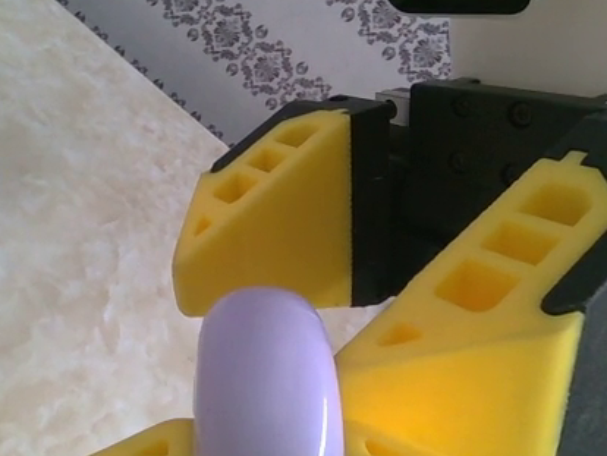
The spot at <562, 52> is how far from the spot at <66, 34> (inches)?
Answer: about 21.2 in
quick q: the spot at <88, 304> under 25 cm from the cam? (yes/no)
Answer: no
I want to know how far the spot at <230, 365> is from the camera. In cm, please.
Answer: about 7.4 cm
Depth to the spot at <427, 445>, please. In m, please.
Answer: about 0.093 m
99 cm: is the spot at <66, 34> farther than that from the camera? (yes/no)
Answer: no
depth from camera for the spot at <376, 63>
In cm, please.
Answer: about 63.6 cm
